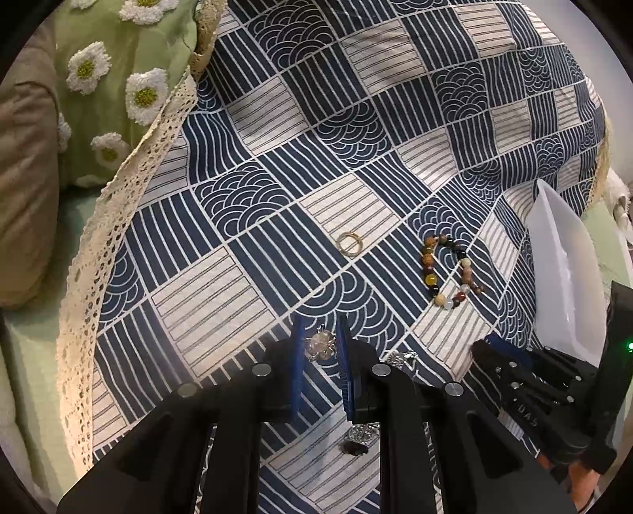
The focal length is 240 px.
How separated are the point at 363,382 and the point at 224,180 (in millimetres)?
210

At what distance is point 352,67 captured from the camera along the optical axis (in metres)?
0.190

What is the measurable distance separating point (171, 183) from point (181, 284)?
9.4 centimetres

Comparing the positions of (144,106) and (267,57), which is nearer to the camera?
(144,106)

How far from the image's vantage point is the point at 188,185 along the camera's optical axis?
0.653 ft

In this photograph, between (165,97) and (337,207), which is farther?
(337,207)

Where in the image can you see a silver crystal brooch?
(321,343)

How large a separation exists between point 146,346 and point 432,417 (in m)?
0.180

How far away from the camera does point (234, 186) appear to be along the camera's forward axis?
0.213 meters

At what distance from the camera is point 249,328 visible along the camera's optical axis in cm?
16.2

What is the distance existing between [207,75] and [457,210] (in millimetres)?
322

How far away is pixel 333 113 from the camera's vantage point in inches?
9.08

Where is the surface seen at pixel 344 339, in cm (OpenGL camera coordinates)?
(1.3, -3.3, -10.2)

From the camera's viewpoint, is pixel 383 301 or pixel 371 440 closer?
pixel 371 440

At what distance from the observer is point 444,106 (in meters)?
0.215

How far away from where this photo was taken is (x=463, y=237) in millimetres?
240

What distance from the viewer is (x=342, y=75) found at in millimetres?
197

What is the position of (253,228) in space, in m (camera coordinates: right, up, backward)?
(-0.051, 0.029, -0.197)
